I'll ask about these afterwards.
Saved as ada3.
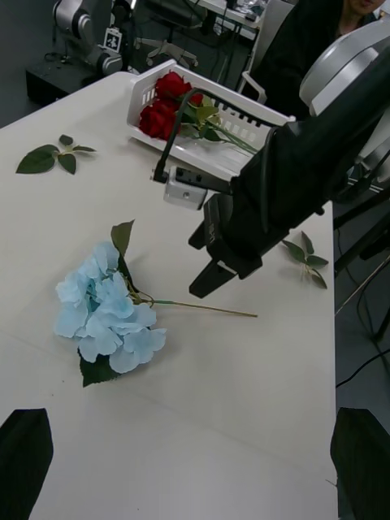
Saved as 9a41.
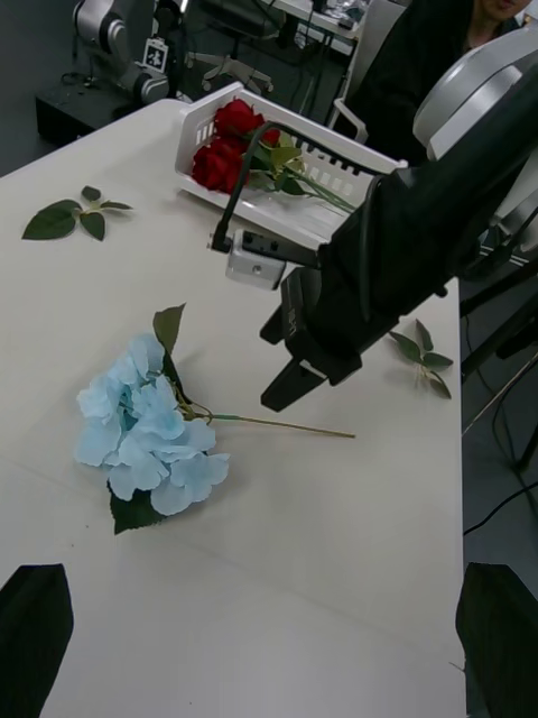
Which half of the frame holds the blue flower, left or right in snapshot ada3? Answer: Left
